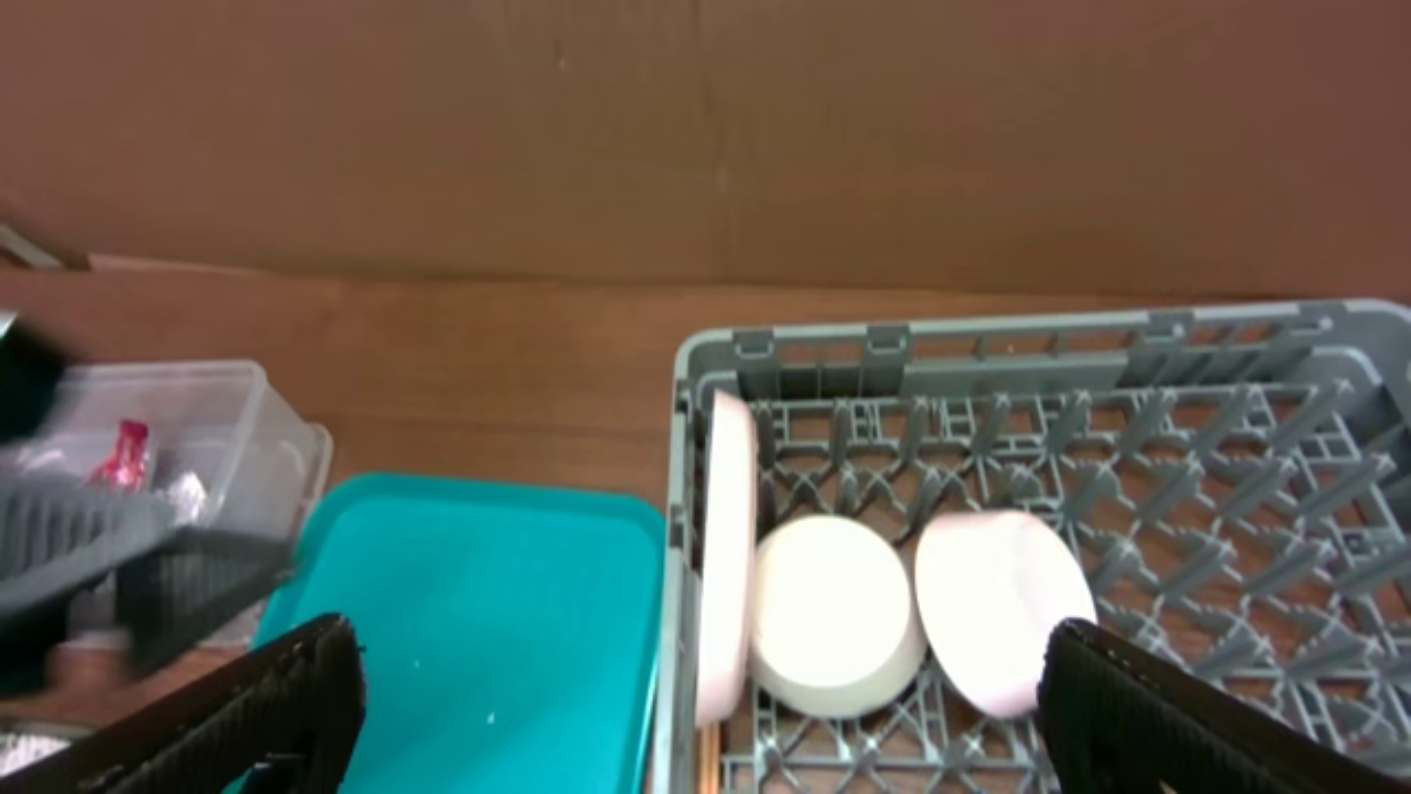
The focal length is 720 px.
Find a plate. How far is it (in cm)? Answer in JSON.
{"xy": [728, 550], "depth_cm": 32.8}
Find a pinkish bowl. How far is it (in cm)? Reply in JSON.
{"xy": [1004, 607], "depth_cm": 38.4}
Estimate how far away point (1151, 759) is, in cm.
7.3
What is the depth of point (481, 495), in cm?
57.6
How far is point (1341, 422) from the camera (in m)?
0.499
